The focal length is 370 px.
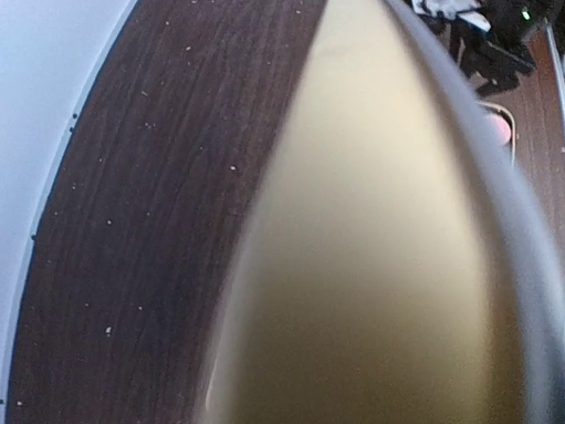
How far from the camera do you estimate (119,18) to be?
1.909ft

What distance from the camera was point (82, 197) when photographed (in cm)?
47.2

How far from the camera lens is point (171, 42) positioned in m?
0.528

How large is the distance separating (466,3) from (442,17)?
0.038 meters

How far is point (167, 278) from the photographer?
414 mm

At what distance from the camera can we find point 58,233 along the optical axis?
46.4 cm

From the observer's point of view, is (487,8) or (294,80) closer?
(487,8)

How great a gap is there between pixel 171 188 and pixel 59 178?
206 millimetres

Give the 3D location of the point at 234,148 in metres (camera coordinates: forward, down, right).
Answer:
(0.448, -0.077, -0.058)

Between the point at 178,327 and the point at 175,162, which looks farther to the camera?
the point at 175,162

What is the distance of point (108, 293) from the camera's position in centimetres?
42.3

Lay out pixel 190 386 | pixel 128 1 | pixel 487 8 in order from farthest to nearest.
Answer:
pixel 128 1 → pixel 190 386 → pixel 487 8

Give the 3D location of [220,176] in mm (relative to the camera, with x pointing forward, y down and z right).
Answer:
(440, -42, -74)

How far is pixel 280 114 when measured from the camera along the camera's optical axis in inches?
17.75

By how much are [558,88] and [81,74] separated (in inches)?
28.85

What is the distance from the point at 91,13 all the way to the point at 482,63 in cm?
59.4

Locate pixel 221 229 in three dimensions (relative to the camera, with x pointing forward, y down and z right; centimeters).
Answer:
(42.0, 2.0, -6.9)

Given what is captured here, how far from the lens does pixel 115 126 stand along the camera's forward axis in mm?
497

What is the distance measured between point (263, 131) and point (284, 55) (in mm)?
121

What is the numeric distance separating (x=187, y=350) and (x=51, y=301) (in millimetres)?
221

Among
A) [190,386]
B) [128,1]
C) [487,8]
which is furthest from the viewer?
[128,1]

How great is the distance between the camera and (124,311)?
41.2cm
